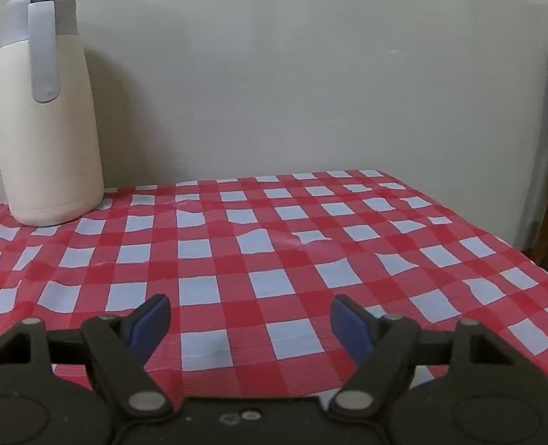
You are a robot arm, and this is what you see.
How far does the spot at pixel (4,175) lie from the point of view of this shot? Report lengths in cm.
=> 31.5
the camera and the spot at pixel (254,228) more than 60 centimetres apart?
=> No
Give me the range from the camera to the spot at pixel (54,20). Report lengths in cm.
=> 24.1
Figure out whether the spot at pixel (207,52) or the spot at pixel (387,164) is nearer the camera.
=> spot at pixel (207,52)
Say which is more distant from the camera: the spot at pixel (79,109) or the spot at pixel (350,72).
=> spot at pixel (350,72)
